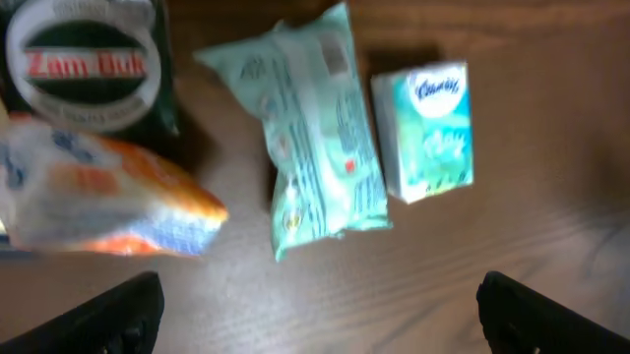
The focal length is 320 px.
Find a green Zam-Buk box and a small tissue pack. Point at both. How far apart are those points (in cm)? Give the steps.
Green Zam-Buk box: pixel (89, 64), depth ~ 12.9 cm
Small tissue pack: pixel (424, 130), depth ~ 17.6 cm
Difference in the image plane ~ 15.4 cm
Depth difference = 17.6 - 12.9 = 4.7 cm
Total distance = sqrt(difference in the image plane**2 + depth difference**2) = sqrt(15.4**2 + 4.7**2) = 16.1 cm
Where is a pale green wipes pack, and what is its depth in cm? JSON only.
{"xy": [320, 147], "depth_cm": 15.5}
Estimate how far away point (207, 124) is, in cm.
17.2
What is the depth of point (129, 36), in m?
0.131
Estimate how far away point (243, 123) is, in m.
0.178
